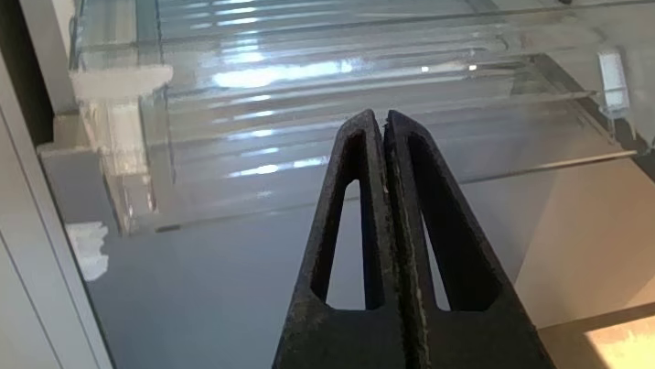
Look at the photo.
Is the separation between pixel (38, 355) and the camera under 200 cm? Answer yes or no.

yes

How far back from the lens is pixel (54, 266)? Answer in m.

about 0.81 m

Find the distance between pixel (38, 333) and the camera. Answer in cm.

about 89 cm

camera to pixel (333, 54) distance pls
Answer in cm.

about 40 cm

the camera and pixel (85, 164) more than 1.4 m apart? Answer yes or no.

no

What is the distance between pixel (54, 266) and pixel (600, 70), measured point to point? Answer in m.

about 0.71 m

